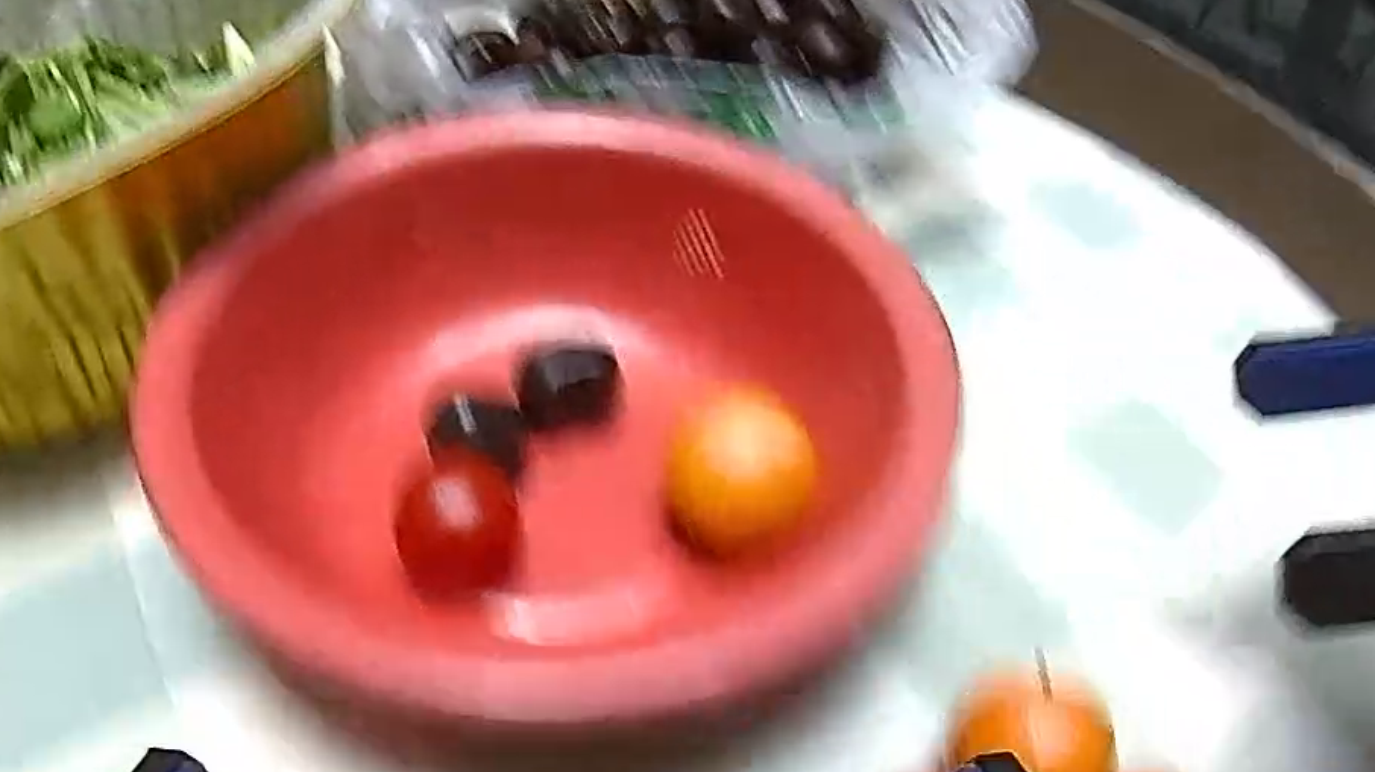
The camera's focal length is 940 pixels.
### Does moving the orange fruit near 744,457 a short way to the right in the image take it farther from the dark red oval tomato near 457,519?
yes

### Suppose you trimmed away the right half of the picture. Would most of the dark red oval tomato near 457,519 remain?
yes

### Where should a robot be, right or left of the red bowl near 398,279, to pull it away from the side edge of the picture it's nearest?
right

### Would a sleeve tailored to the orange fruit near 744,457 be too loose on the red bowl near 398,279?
no

